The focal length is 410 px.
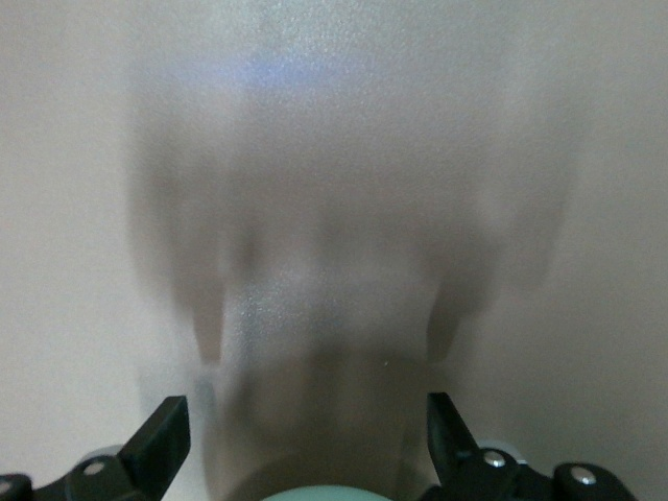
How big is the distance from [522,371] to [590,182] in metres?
0.080

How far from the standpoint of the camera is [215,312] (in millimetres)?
156

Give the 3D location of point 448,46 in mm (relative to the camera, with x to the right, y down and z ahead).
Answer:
(35, -64, 124)

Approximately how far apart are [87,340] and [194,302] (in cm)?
4.8

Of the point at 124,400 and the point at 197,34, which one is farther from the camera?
the point at 124,400

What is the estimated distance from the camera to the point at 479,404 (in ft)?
0.567

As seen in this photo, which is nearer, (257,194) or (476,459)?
(476,459)

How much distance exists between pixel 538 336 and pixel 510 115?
0.087 meters

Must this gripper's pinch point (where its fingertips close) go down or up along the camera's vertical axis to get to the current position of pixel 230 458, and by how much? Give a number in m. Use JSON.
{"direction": "down", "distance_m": 0.034}

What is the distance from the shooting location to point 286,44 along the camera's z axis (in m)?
0.124

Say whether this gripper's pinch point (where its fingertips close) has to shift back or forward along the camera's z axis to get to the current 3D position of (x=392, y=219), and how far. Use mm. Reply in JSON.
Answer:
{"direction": "back", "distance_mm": 20}

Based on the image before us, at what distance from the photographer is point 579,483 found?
92 mm

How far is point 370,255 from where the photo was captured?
14.8 cm

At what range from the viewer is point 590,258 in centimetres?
15.0

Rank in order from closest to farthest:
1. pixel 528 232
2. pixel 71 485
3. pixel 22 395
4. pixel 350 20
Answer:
pixel 71 485 < pixel 350 20 < pixel 528 232 < pixel 22 395

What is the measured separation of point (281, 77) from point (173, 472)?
13.4 centimetres

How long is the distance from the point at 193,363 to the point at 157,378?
1.8cm

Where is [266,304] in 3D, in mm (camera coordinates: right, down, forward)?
(-27, 20, 155)

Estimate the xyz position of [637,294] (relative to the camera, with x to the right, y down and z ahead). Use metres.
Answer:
(0.116, 0.017, 0.155)

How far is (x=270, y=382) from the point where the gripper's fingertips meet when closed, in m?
0.018

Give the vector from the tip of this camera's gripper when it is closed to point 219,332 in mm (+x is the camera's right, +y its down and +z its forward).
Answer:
(-35, -28, -5)

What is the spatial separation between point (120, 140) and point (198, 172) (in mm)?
27

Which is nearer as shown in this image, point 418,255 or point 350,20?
point 350,20

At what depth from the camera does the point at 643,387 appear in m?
0.170

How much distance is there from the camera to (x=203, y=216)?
14.2 centimetres

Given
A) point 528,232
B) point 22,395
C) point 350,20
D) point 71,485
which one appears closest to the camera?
point 71,485

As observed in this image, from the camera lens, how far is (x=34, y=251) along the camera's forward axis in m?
0.146
